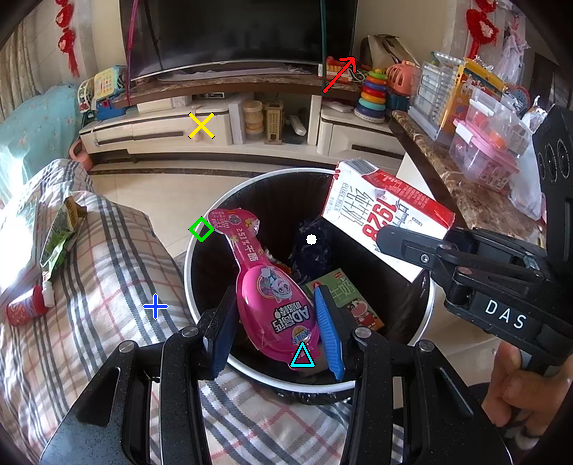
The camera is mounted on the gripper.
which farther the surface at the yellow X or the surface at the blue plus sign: The surface at the yellow X
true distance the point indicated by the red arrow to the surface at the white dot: 1.091 m
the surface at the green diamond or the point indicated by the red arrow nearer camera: The surface at the green diamond
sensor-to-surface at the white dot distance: 0.249 m
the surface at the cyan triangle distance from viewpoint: 0.101 m
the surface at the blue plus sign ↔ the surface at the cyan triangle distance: 0.122 m
